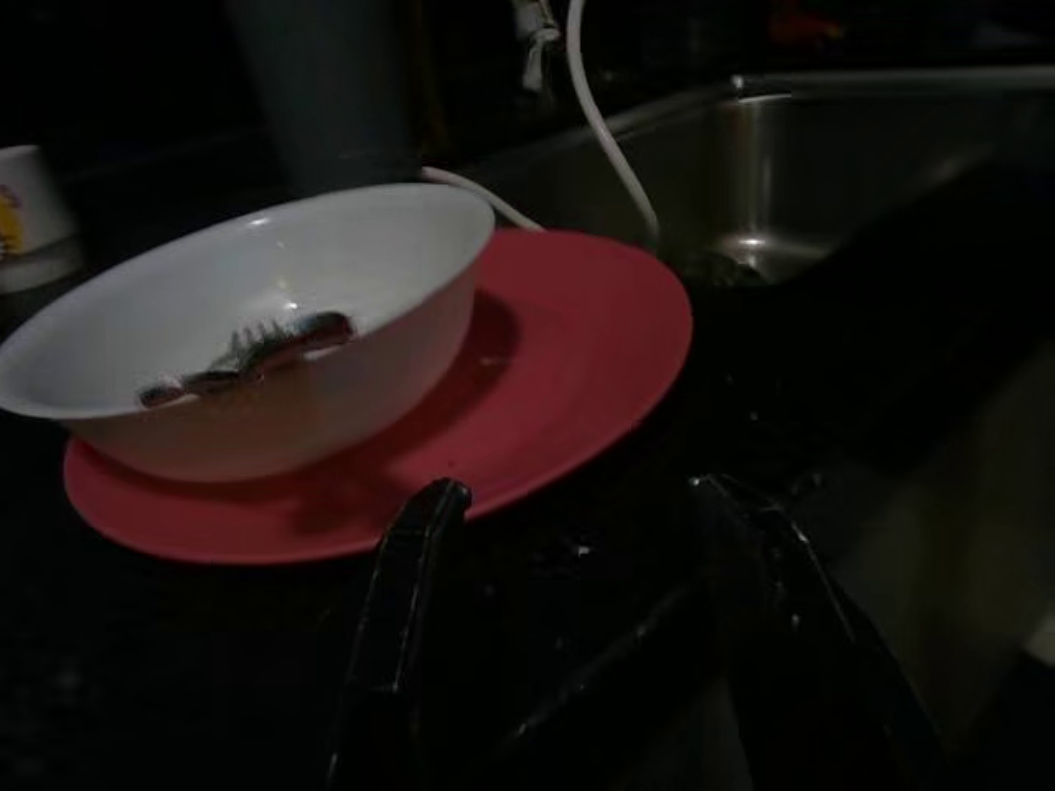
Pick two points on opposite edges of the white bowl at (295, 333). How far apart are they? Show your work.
True size ≈ 11.2 cm
Edge pixels: (44, 417), (474, 274)
Size in pixels = √((474 − 44)² + (417 − 274)²) = 453 px
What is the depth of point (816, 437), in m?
0.185
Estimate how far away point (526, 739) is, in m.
0.122
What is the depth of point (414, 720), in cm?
6.7
